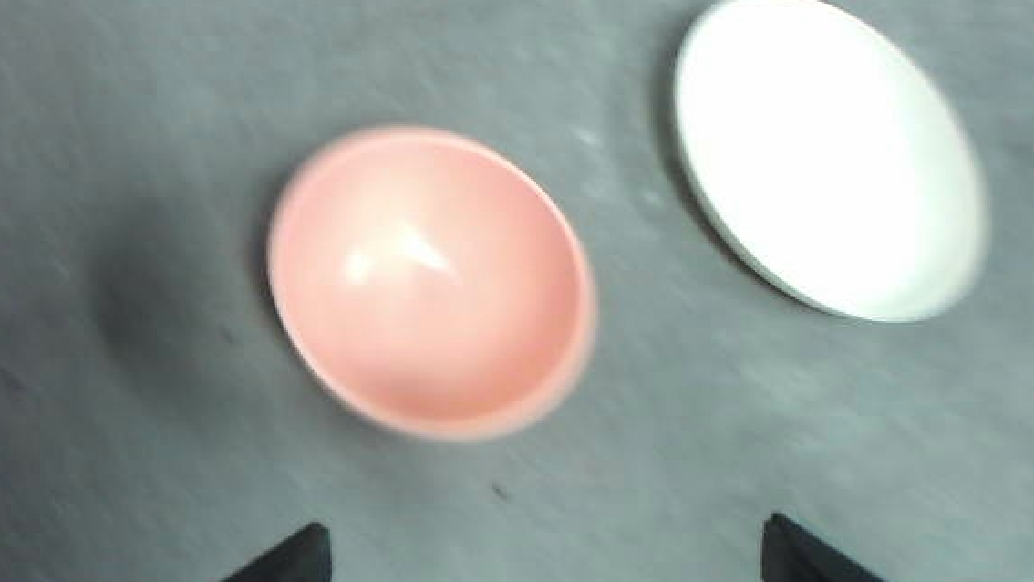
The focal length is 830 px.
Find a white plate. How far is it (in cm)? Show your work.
Location: (830, 159)
Edge pixels: (694, 26), (961, 293)
Apparent size = sqrt((961 - 694)^2 + (293 - 26)^2) = 378 px
Actual size ≈ 20.7 cm
Depth = focal length * actual size / apparent size = 830 * 20.7 / 378 = 45.5 cm
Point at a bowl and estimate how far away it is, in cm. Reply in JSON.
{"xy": [433, 278], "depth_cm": 35.7}
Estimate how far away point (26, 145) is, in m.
0.32
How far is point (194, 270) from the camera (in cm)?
32.9
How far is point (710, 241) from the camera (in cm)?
43.3
